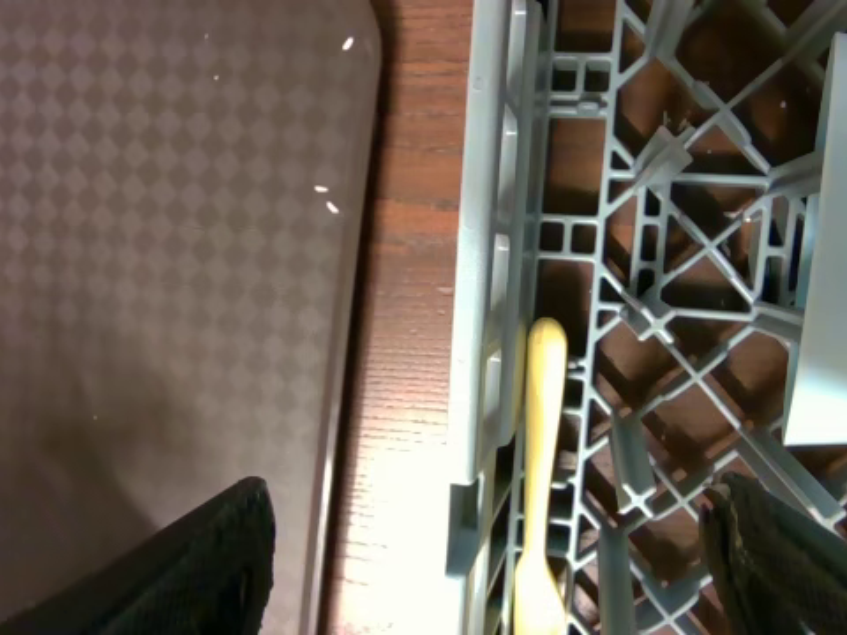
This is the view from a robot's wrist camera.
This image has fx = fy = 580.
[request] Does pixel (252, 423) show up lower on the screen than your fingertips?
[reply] No
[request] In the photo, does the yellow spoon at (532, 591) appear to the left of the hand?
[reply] No
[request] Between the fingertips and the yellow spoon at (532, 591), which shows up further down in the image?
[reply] The yellow spoon at (532, 591)
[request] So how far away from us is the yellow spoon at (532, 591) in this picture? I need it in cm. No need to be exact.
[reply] 26 cm
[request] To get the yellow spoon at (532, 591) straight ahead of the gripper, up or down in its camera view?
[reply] Down
